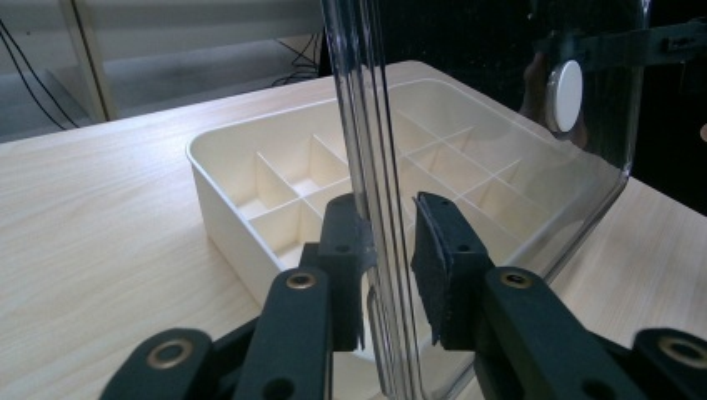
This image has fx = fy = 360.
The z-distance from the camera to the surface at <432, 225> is 4 inches.
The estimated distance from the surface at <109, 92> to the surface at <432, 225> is 62 inches.
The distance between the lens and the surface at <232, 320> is 9 inches.
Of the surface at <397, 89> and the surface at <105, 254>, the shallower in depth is the surface at <397, 89>.
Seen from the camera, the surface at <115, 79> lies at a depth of 60 inches.
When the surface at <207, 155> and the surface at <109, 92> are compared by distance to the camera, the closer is the surface at <207, 155>.
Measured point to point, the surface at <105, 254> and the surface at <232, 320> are 4 inches apart.
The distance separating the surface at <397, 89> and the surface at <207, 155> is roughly 8 inches.
